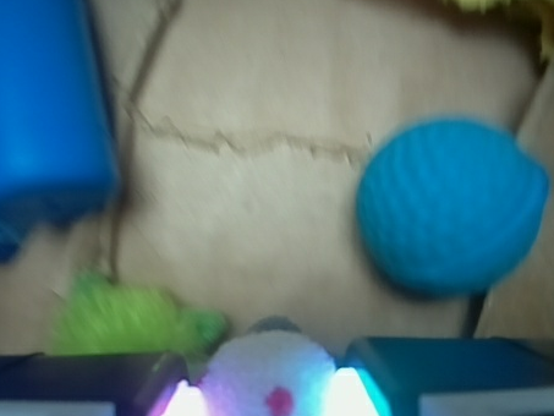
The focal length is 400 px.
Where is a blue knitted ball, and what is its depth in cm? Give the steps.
Location: (451, 206)
Endpoints: (359, 186), (537, 232)
Span in the image = √((537 − 359)² + (232 − 186)²) = 184 px
Physical span ≈ 3.8 cm
Depth = focal length × physical span / span in the image = 400 × 3.8 / 184 = 8.3 cm
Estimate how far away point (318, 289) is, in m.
0.116
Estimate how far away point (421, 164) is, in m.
0.083
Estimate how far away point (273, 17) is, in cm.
11.8
